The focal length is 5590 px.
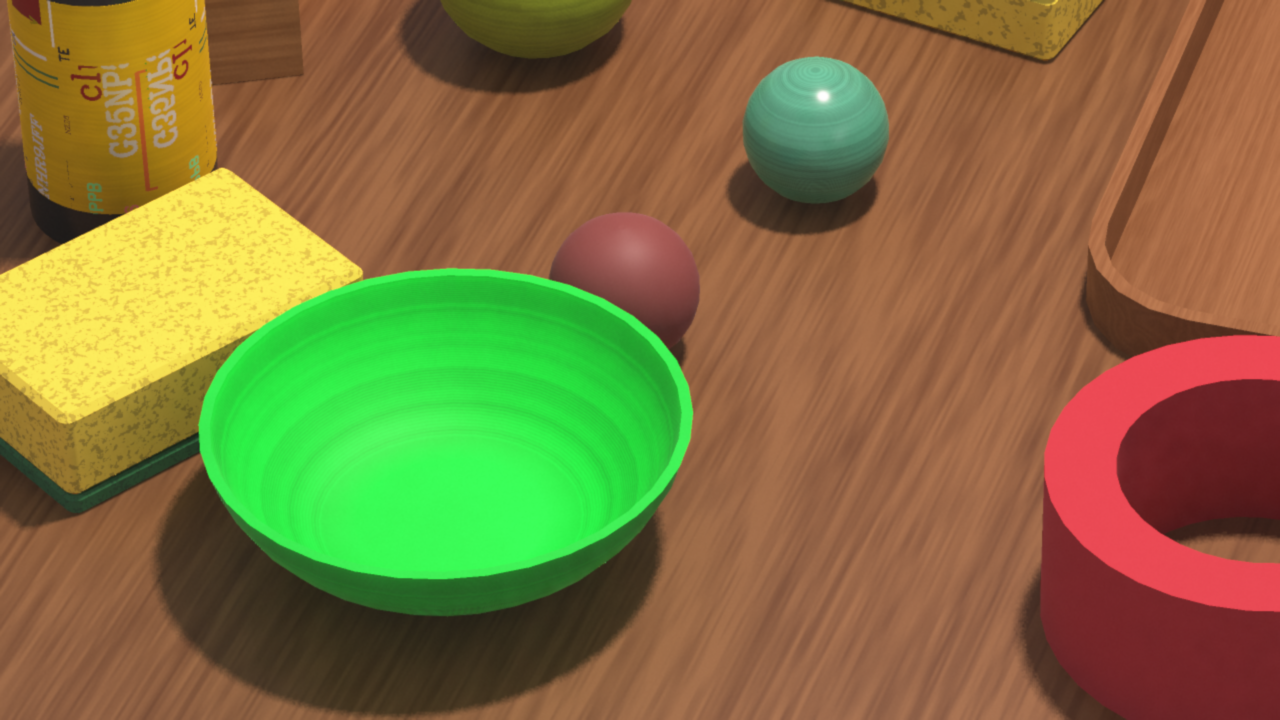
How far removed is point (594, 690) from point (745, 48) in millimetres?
295

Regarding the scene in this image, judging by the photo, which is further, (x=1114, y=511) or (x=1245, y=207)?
(x=1245, y=207)

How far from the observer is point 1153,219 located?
1.623m

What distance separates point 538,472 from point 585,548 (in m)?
0.082

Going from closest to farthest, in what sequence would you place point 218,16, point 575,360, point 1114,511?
point 1114,511 < point 575,360 < point 218,16

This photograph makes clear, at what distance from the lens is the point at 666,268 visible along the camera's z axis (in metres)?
1.556

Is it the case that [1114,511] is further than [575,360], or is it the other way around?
[575,360]

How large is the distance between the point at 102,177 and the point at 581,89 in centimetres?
16.0

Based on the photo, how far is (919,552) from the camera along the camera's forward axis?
151.3 centimetres

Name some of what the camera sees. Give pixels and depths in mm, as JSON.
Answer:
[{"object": "sponge", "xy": [143, 331], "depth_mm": 1541}]

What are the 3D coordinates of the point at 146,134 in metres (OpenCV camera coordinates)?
(-0.141, -0.065, 1.601)

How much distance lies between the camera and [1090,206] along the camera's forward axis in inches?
64.33

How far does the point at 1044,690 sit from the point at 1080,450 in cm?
6.4

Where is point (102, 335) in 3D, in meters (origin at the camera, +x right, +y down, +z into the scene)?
(-0.148, -0.007, 1.540)

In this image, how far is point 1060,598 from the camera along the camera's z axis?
4.801 ft

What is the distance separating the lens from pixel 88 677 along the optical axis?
58.27 inches

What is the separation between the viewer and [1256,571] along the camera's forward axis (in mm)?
1430

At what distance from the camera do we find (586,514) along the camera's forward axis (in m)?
1.520
